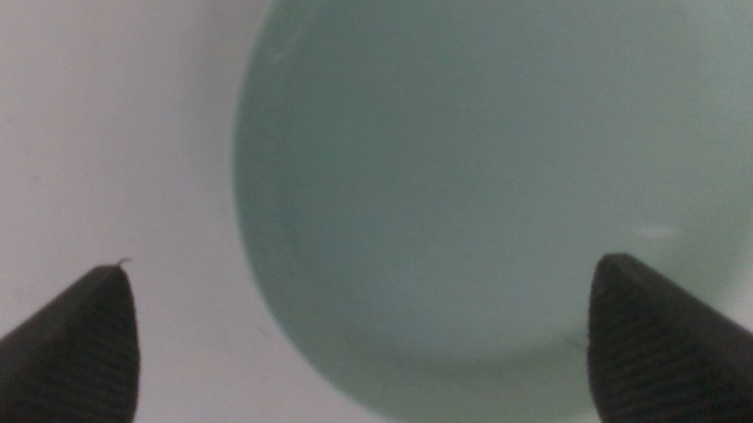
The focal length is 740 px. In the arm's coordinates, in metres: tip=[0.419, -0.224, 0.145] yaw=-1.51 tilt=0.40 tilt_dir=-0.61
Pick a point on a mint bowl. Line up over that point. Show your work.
Mint bowl: at (498, 111)
Where the gripper would land: (261, 202)
Gap right in the image ≈ 0.080 m
Gap up in the image ≈ 0.024 m
Image right, in the arm's axes = (cos(yaw), sin(yaw)) = (cos(-1.51), sin(-1.51)) = (0.061, -0.998)
Image up, in the arm's axes = (-sin(yaw), cos(yaw)) = (0.998, 0.061)
Move = gap right * image right + gap up * image up = 0.080 * (0.061, -0.998) + 0.024 * (0.998, 0.061) = (0.029, -0.078) m
New position = tip + move = (0.419, -0.224) + (0.029, -0.078) = (0.448, -0.302) m
Distance to move = sqrt(0.029^2 + (-0.078)^2) = 0.083 m
Lined up already (within 0.02 m)? 0.083 >= 0.02, so no
